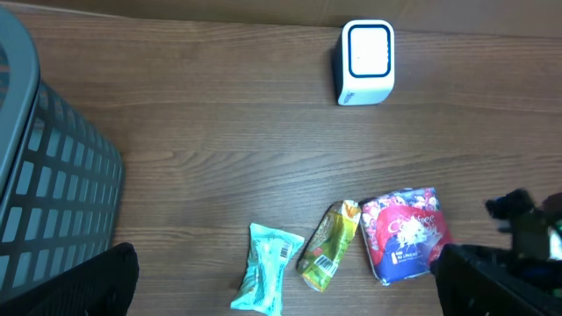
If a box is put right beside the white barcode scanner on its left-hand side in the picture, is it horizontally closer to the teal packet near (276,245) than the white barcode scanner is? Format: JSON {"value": "yes"}
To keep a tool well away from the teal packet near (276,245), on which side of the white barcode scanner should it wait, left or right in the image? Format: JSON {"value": "right"}
